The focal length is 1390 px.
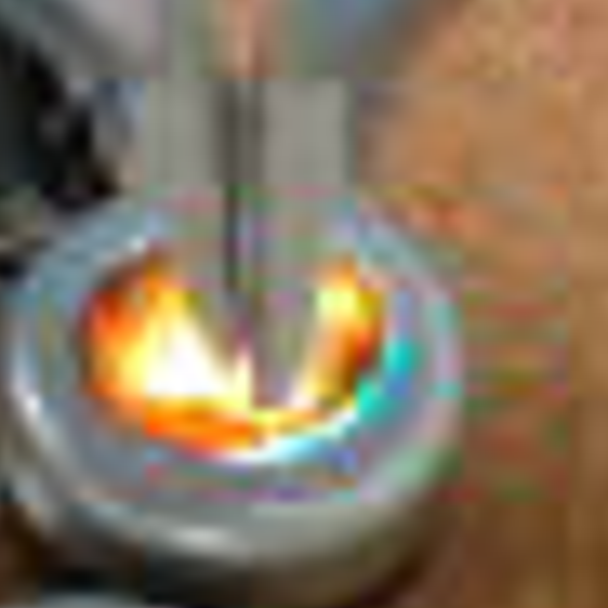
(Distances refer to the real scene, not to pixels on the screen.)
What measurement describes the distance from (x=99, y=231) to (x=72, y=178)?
4.303 ft

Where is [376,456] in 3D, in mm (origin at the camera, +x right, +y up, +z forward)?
(9, -19, 174)

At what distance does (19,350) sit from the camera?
0.179m

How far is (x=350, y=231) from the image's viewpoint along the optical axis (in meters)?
0.191

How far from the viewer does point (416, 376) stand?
18.0cm

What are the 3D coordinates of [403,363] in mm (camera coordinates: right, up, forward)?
(13, -8, 180)

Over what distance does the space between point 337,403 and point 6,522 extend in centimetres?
5.5

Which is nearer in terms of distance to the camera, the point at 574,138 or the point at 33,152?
the point at 574,138

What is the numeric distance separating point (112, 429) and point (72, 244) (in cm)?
3.0

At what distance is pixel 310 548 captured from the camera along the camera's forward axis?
0.564 ft

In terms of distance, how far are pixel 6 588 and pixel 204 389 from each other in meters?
0.045

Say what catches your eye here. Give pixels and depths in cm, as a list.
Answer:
- red light switch [244, 403]: 17.3 cm

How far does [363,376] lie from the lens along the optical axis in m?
0.177

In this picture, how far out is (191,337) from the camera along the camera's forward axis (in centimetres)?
17.6

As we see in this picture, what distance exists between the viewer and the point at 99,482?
168 millimetres

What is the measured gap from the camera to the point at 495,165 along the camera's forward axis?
0.801 feet

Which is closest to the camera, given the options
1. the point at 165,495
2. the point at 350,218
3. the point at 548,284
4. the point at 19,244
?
the point at 165,495

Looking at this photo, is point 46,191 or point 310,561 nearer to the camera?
point 310,561
